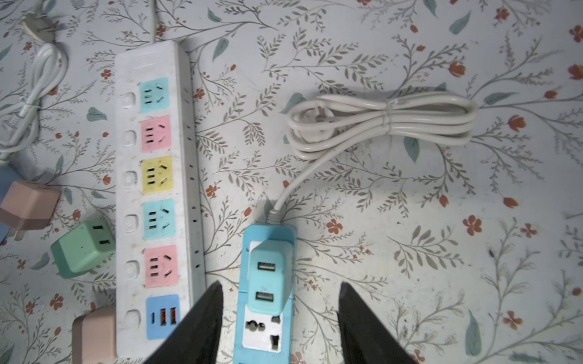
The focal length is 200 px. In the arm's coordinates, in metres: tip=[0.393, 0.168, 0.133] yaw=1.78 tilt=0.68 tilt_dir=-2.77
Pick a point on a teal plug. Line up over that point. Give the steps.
Teal plug: pixel (272, 254)
Going straight down, the gripper lands at: (287, 271)
Offset right in the image ~ -0.010 m
Offset up in the image ~ 0.010 m
Image right, in the arm's axes = (cos(yaw), sin(yaw)) = (cos(1.78), sin(1.78)) = (-0.208, 0.978)
Image up, in the arm's axes = (-sin(yaw), cos(yaw)) = (-0.978, -0.208)
Move = offset right * image right + offset up * image up = -0.010 * (-0.208, 0.978) + 0.010 * (-0.978, -0.208) = (-0.008, -0.012) m
Target = tip + move = (0.393, 0.168) + (-0.008, -0.012) = (0.385, 0.156) m
Distance to move = sqrt((-0.008)**2 + (-0.012)**2) = 0.014 m
Lined up to begin with (within 0.02 m)? 0.014 < 0.02, so yes
